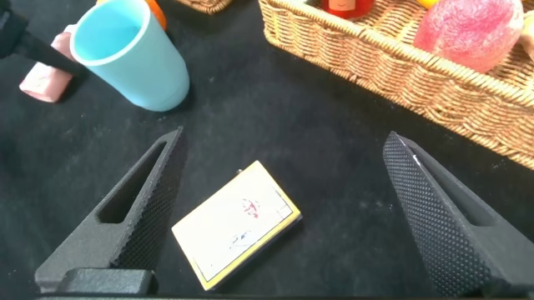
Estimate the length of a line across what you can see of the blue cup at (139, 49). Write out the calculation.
Real span ≈ 7.1 cm
Edges: (112, 85), (159, 23)
Apparent span = √((159 − 112)² + (85 − 23)²) = 78 px
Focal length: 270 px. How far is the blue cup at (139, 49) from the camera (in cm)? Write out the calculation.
Distance from the camera = focal length × real span ÷ apparent span = 270 × 7.1 ÷ 78 = 24.6 cm
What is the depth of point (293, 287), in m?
0.213
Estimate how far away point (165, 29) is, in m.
0.367
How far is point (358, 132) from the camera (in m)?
0.251
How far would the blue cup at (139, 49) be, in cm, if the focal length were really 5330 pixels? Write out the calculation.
Distance from the camera = focal length × real span ÷ apparent span = 5330 × 7.1 ÷ 78 = 485.2 cm
